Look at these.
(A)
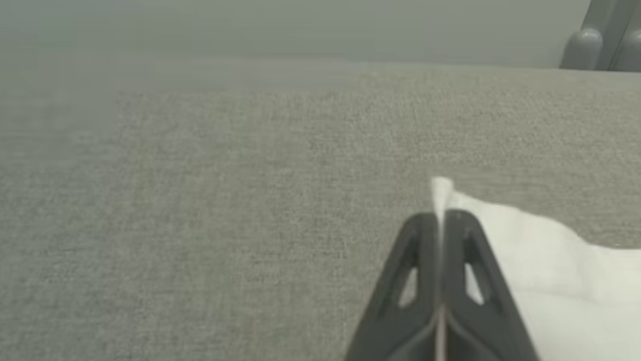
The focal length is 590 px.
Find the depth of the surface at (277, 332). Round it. approximately 19 cm
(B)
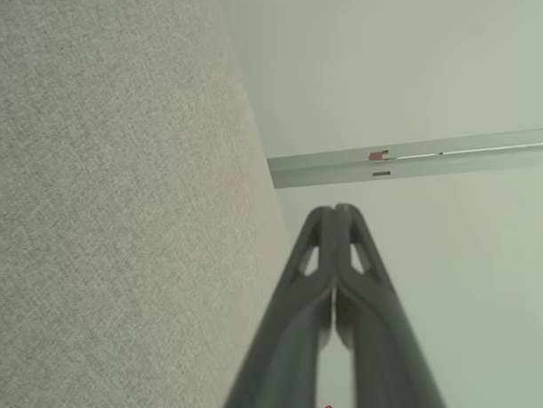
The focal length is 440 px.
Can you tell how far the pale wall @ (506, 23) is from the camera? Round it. approximately 62 cm
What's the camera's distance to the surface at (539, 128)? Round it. approximately 69 cm
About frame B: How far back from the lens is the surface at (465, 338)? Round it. approximately 99 cm
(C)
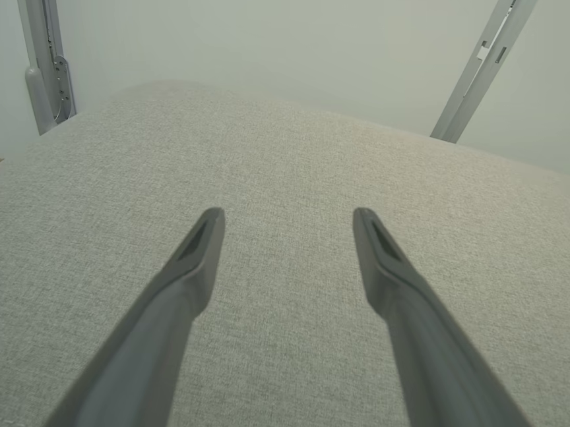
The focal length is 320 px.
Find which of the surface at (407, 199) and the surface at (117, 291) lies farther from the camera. the surface at (407, 199)
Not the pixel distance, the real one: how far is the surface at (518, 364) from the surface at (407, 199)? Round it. approximately 16 cm
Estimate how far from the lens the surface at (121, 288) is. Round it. approximately 20 cm
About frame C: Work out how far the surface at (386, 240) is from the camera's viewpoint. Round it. approximately 9 cm
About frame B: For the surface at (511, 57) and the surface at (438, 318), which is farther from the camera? the surface at (438, 318)
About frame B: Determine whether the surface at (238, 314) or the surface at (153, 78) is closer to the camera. the surface at (153, 78)
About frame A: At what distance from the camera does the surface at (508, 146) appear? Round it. approximately 26 cm
